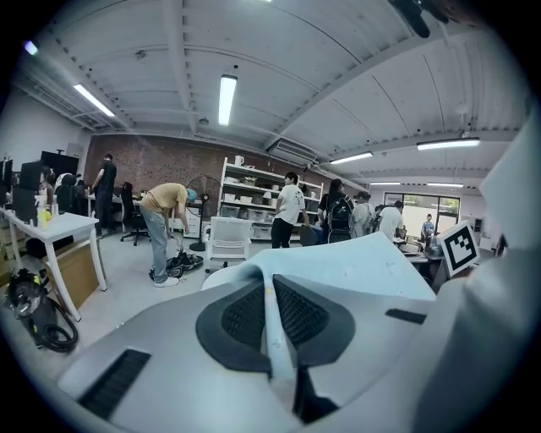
Need to know if the spot at (x=308, y=234) is further from the camera than the spot at (x=355, y=188).
Nope
What distance separates the spot at (x=297, y=243) from the camera?
About 12.4ft
farther from camera: the spot at (x=176, y=157) than the spot at (x=314, y=192)?
Nope
Between the spot at (x=308, y=234) and the spot at (x=355, y=188), what's the distance?
About 14.5ft
At what distance from the camera does the spot at (x=230, y=167) appear?
About 9.5ft
How much distance separates the camera from the spot at (x=358, y=142)?
About 8.2ft
